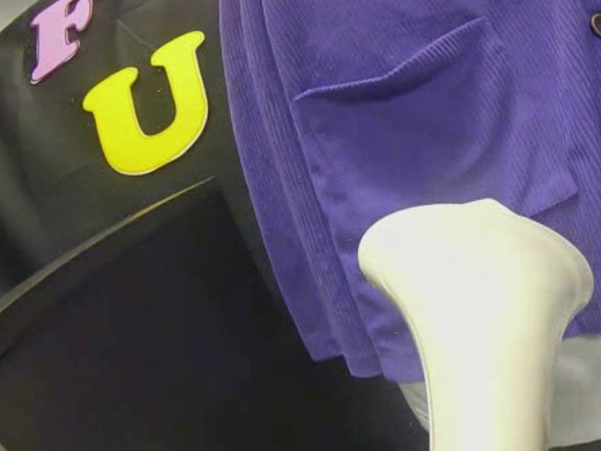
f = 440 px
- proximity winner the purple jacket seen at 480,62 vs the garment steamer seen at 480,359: the garment steamer
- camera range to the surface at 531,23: 8.7 inches
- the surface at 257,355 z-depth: 13.8 inches
